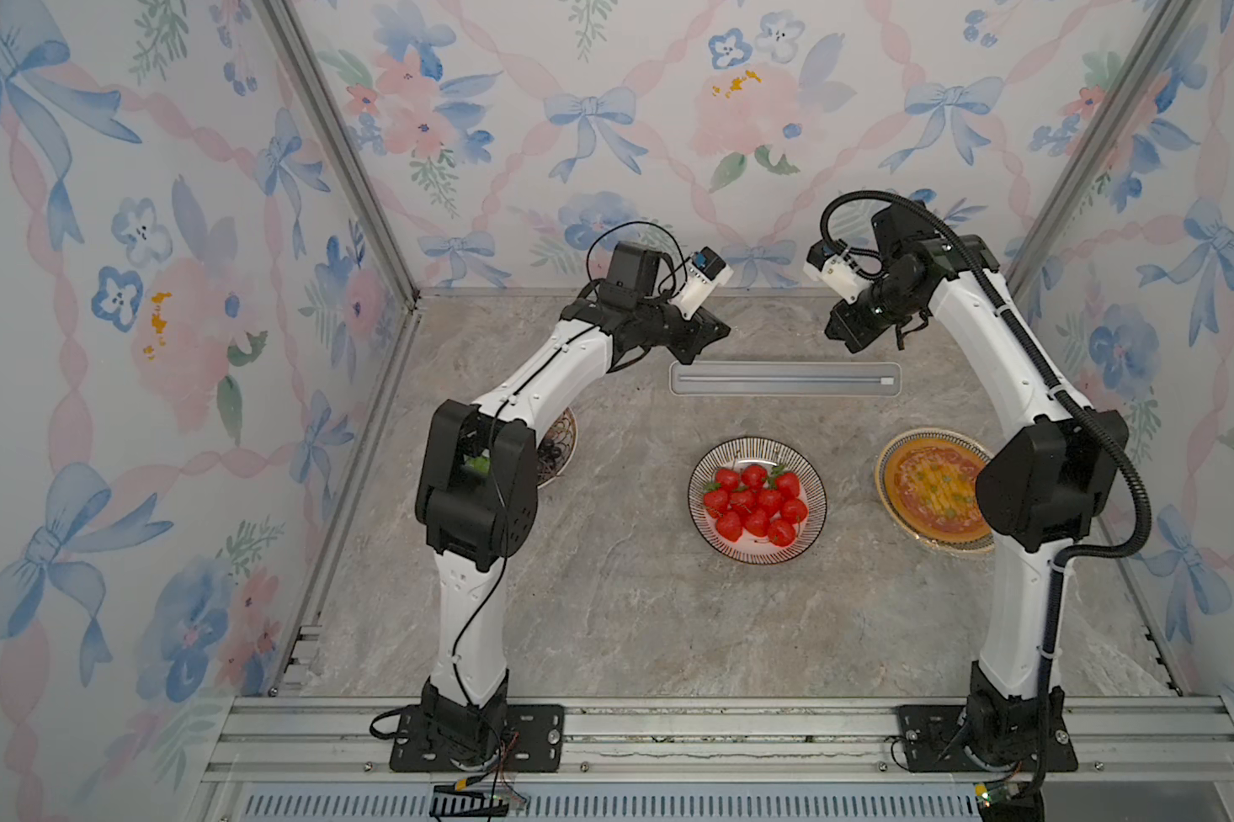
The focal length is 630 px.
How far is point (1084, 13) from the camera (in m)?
0.868
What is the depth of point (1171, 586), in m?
0.866
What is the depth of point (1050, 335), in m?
1.131
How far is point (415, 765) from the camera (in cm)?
73.9
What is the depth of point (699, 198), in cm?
111.1
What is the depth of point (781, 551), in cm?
88.8
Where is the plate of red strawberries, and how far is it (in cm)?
(752, 500), 92.5 cm
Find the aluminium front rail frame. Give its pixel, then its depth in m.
(1186, 740), 0.776 m
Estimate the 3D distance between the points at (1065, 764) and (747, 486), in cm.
49.5
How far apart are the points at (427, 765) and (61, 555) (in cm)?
43.6
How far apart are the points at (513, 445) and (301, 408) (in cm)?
57.1
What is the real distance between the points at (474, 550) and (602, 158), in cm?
70.8
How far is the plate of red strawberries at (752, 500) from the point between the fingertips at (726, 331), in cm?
25.1
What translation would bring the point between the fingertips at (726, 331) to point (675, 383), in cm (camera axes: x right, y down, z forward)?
-7.5, 7.7, 4.7
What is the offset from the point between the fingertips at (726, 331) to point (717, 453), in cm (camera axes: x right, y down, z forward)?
-0.9, 18.7, 5.7
